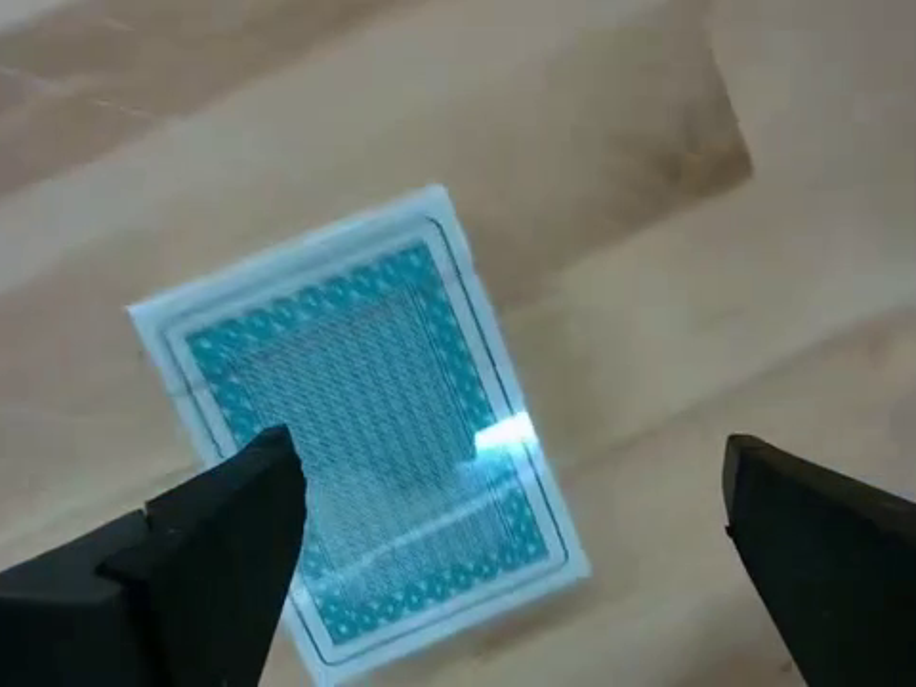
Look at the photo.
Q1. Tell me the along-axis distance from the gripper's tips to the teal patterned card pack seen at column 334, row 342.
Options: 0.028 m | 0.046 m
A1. 0.028 m

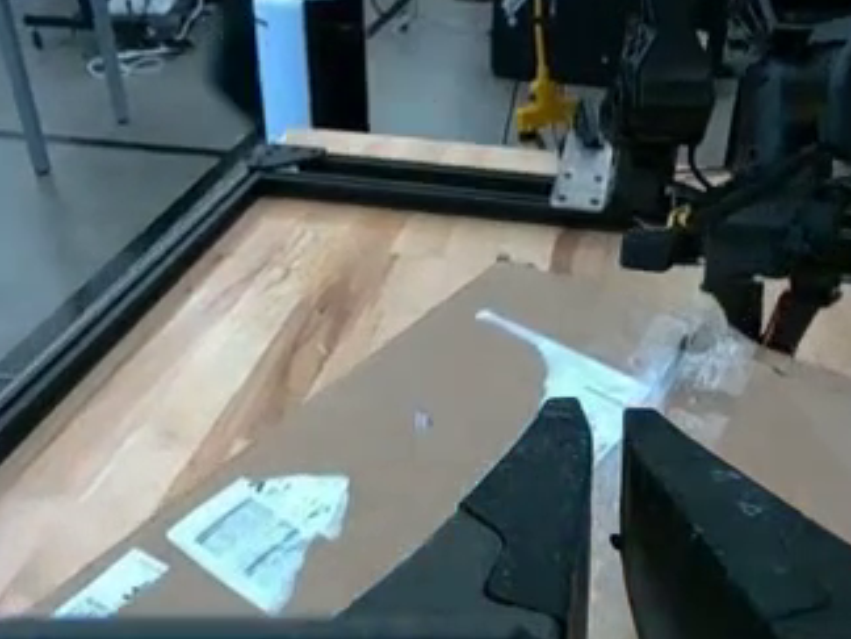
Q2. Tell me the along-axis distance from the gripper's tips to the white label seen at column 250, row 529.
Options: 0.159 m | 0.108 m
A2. 0.159 m

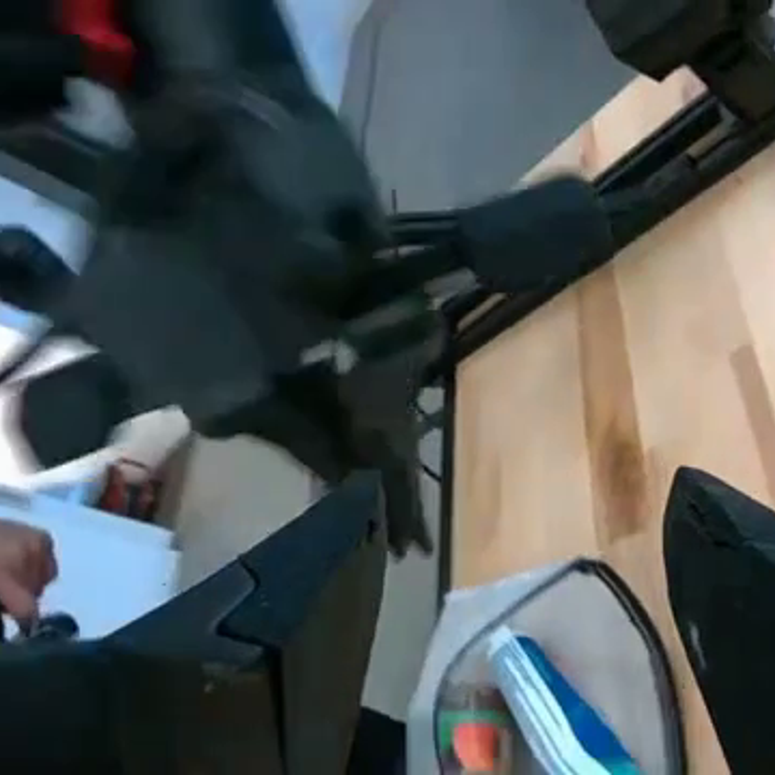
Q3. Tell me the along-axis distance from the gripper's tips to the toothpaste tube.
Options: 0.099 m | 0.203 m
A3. 0.203 m

